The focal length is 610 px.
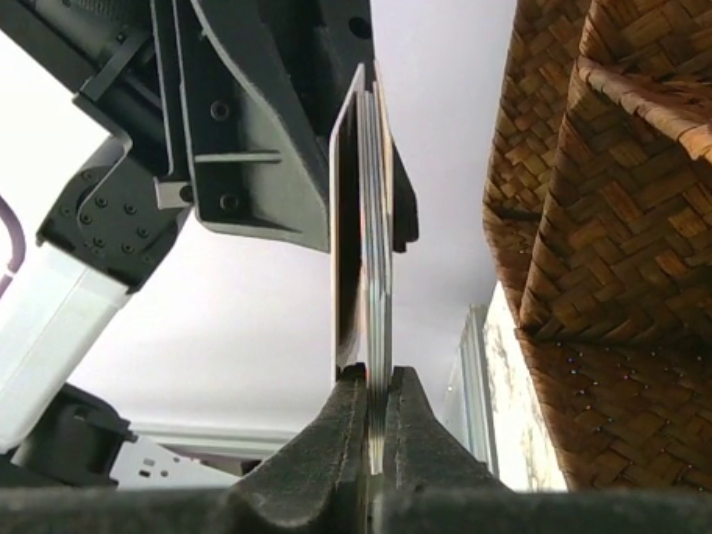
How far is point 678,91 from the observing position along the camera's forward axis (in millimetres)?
153

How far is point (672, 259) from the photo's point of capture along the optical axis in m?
0.20

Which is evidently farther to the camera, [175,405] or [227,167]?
[175,405]

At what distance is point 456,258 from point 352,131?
541 mm

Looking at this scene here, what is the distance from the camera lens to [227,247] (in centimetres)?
66.9

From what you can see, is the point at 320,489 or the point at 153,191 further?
the point at 153,191

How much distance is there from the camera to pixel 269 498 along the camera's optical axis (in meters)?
0.07

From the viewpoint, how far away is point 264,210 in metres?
0.20

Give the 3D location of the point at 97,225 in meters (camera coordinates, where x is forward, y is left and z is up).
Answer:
(0.318, 0.128, 0.020)

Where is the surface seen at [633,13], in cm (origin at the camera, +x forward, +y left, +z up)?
(16.9, -7.8, 7.2)

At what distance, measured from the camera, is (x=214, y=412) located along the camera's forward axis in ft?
2.86

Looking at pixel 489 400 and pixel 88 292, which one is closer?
pixel 88 292

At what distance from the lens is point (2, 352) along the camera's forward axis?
38.0cm

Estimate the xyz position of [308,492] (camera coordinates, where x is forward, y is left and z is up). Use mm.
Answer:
(74, 6, -28)

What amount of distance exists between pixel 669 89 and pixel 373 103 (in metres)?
0.08

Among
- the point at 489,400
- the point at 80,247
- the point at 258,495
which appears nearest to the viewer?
the point at 258,495

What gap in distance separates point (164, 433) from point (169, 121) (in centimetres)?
73.7

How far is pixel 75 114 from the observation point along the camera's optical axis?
1.836 feet

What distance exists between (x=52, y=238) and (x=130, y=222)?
4.7 cm

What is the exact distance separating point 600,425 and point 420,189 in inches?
17.25

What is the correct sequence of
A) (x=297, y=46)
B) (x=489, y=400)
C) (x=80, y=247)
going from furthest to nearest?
1. (x=489, y=400)
2. (x=80, y=247)
3. (x=297, y=46)

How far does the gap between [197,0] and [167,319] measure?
609 millimetres

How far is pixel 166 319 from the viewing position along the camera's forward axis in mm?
748
